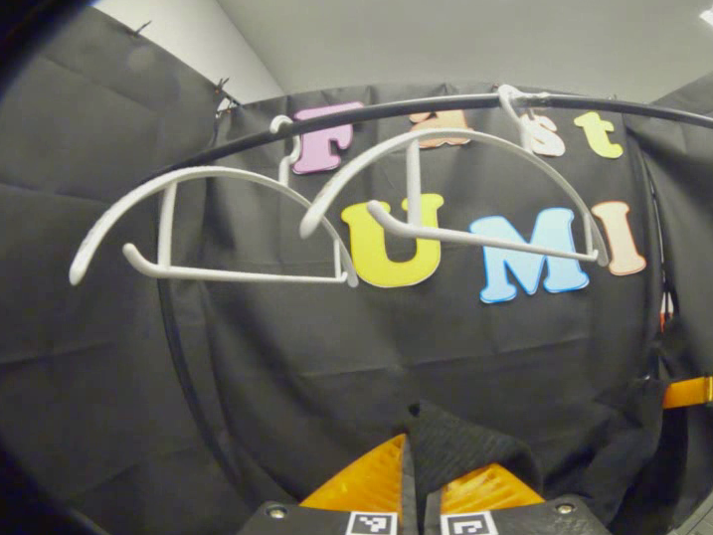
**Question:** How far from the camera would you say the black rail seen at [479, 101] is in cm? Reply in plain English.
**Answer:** About 27.0 cm from the camera.

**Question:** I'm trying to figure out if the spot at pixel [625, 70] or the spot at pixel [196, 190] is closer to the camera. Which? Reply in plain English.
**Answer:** Pretty sure it's the spot at pixel [196, 190].

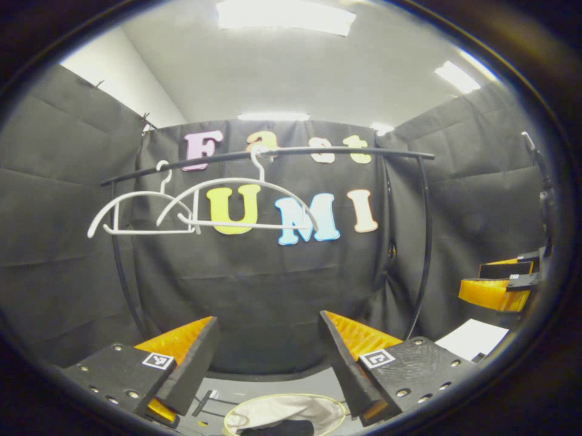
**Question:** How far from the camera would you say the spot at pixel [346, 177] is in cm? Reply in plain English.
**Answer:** About 115.7 cm from the camera.

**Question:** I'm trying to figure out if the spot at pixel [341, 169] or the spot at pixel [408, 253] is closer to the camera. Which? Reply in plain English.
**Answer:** Pretty sure it's the spot at pixel [408, 253].

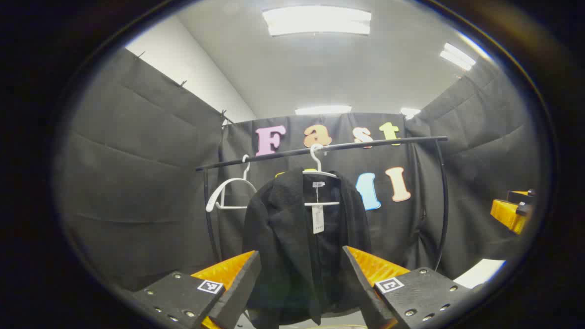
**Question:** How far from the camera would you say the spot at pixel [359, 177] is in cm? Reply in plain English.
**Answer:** About 120.9 cm from the camera.

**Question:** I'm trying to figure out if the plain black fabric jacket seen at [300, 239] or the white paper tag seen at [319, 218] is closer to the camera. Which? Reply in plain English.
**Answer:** Pretty sure it's the plain black fabric jacket.

